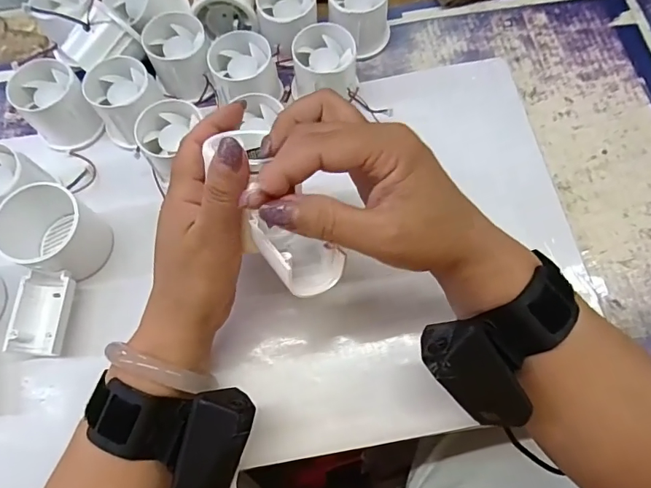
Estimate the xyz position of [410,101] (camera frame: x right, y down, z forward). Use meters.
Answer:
(0.075, -0.125, 0.396)

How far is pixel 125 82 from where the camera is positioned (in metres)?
0.363

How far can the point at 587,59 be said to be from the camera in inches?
15.79

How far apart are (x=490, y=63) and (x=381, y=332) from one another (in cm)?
25.8

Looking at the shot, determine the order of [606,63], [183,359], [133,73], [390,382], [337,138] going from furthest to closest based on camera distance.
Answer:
[606,63]
[133,73]
[390,382]
[183,359]
[337,138]

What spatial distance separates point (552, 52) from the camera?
0.404 m

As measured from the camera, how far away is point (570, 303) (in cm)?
24.5

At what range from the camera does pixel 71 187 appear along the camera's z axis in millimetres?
365

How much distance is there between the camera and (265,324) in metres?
0.386

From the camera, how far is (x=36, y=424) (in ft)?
1.035

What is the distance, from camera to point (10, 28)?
0.436m

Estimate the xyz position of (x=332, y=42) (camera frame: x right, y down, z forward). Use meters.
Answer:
(0.005, -0.166, 0.371)

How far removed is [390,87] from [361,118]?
6.57 inches

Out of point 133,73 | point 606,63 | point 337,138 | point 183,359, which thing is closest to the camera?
point 337,138

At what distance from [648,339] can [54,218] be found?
0.457m

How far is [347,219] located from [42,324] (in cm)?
25.7

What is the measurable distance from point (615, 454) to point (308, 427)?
0.179 metres

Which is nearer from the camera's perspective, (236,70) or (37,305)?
(37,305)

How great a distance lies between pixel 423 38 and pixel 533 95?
111 mm

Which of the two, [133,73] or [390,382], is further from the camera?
[133,73]

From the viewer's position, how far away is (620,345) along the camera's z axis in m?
0.249

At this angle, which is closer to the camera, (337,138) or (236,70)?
(337,138)

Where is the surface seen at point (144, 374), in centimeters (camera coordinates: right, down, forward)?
(-10.3, 7.4, 25.5)
